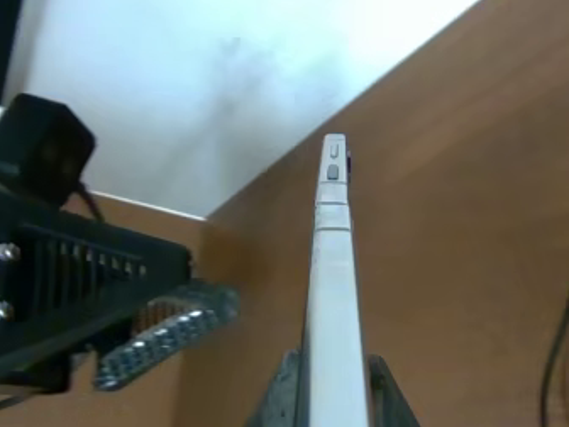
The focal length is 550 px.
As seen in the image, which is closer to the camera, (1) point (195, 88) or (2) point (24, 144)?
(2) point (24, 144)

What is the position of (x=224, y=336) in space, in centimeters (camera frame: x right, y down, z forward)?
(-8.9, 18.8, 87.5)

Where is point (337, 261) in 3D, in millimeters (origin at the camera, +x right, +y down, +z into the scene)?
(10, 9, 98)

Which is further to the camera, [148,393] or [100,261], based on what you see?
[148,393]

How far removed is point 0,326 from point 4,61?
2.074 ft

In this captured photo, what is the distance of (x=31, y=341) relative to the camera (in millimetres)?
199

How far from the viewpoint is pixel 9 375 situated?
0.223 m

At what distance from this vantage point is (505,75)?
0.470 meters

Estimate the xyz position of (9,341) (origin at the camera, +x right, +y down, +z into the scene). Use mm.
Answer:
(-91, 42, 198)

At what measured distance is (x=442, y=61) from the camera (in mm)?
558

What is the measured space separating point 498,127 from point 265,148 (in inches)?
17.57

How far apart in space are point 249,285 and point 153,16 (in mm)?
409

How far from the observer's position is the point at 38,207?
0.703 ft

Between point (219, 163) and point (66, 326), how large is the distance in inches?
28.10

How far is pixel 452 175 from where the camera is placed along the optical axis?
0.500m

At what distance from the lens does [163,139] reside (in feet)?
2.796

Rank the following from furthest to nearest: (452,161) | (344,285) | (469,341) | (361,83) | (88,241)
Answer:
(361,83)
(452,161)
(469,341)
(88,241)
(344,285)

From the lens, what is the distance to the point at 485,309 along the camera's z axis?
0.426 m

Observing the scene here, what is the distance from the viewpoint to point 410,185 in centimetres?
55.5

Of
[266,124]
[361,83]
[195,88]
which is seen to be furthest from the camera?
[266,124]

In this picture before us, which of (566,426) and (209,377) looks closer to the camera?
(566,426)

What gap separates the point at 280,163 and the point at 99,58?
1.004 feet

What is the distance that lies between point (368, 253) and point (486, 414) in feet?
0.740
